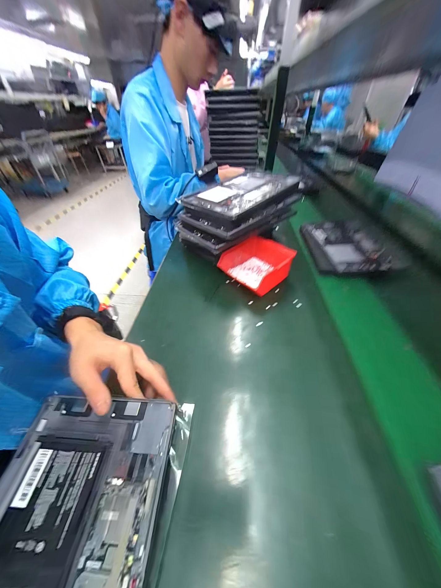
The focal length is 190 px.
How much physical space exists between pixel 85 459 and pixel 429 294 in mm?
800

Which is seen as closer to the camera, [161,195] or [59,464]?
[59,464]

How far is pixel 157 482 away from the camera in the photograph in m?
0.19

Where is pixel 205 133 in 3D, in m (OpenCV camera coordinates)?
(-0.079, -0.850, 1.021)

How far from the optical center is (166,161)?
0.61 metres

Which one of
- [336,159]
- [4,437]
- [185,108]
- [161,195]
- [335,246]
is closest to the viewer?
[4,437]

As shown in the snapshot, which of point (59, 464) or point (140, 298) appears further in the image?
point (140, 298)

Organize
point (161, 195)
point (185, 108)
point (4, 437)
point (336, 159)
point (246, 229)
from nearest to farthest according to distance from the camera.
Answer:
point (4, 437) → point (246, 229) → point (161, 195) → point (185, 108) → point (336, 159)

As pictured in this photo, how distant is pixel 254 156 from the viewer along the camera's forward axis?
1.04m

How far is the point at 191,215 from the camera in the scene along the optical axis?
43.5 centimetres

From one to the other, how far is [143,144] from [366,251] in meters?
0.71

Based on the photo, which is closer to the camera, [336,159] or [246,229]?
[246,229]

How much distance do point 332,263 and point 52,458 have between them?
0.60 m

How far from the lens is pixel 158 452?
20.7 centimetres

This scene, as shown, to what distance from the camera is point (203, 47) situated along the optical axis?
0.49 m

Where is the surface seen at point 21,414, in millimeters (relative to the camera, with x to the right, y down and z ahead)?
(-226, 137, 218)

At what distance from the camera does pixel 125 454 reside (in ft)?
0.68

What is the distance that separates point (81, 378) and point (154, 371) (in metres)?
0.09

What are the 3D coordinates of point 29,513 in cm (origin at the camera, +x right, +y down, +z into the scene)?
(-18.1, 20.9, 18.3)

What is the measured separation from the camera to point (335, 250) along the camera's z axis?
51.6 centimetres

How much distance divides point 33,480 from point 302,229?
719mm

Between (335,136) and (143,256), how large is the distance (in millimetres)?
2195

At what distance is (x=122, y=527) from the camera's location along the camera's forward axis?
0.17 meters
